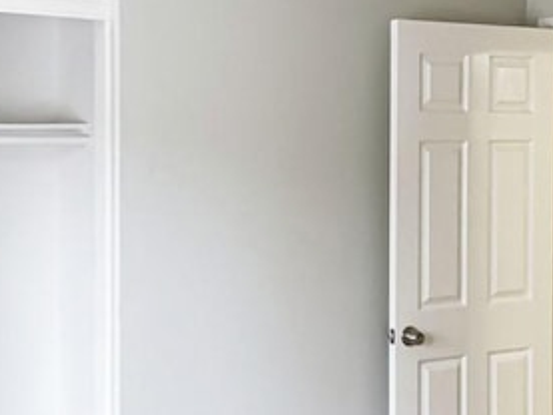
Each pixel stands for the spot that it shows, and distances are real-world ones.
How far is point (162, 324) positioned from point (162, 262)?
0.61ft

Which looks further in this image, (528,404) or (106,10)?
(528,404)

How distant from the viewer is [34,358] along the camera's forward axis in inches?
171

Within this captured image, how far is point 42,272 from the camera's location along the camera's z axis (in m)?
4.34

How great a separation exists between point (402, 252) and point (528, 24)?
1045 mm

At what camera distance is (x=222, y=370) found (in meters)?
3.88

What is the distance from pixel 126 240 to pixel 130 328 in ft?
0.86

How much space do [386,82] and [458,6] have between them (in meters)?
0.41

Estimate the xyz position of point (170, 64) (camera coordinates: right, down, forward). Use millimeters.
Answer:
(-313, -420, 3742)

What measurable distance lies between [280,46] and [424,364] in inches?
45.8

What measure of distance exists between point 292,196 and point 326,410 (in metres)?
0.72

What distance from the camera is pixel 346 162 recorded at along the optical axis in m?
4.15

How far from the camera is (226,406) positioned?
3.89 m

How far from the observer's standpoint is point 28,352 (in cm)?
432

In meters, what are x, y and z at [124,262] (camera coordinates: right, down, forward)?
(-0.45, 0.16, 3.67)

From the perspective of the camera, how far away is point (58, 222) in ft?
14.2

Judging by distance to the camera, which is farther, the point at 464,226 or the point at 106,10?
the point at 464,226

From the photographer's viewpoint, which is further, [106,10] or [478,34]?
[478,34]

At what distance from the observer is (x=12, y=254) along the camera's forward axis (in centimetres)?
427

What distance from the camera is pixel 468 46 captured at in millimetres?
4268

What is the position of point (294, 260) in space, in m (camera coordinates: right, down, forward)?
(0.06, 0.17, 4.04)
